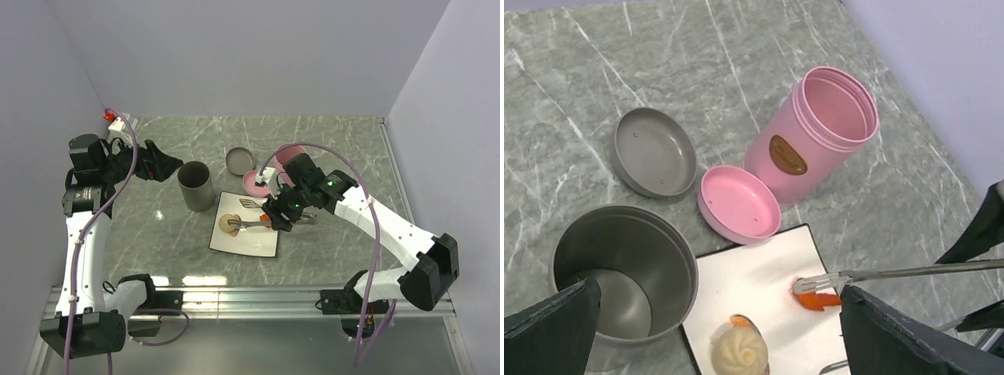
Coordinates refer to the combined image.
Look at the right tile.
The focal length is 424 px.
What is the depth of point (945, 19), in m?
0.78
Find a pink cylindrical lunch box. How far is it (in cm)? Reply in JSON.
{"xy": [818, 133], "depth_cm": 45.8}
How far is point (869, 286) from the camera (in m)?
0.60
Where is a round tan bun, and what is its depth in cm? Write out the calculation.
Pixel: (739, 351)
Edges: (712, 355), (767, 355)
Size in the image = 767 - 712 = 55 px
Real size ~ 5.7 cm
Distance from the camera = focal length * real size / size in the image = 424 * 5.7 / 55 = 43.9 cm
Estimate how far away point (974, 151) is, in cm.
82.4
